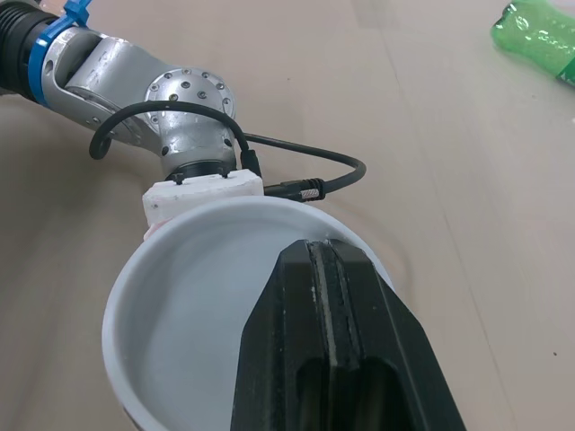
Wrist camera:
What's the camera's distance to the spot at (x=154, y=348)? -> 89 millimeters
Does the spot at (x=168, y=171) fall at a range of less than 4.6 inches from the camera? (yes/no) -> no
